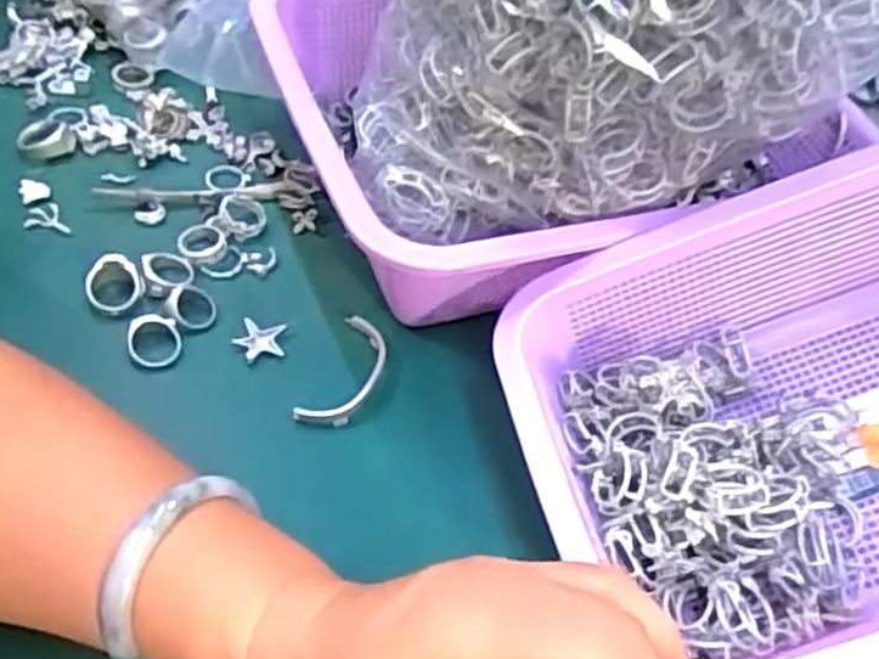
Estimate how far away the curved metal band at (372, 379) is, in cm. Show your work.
Edges: (370, 322), (310, 425)
True size ≈ 5.5 cm
Size in the image = √((370 − 310)² + (425 − 322)²) = 119 px
Focal length ≈ 850 px
Distance from the camera = focal length × true size ÷ size in the image = 850 × 5.5 ÷ 119 = 39.3 cm
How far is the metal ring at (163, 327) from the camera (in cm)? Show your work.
Edges: (126, 342), (182, 342)
True size ≈ 2.6 cm
Size in the image = 182 − 126 = 56 px
Distance from the camera = focal length × true size ÷ size in the image = 850 × 2.6 ÷ 56 = 39.5 cm
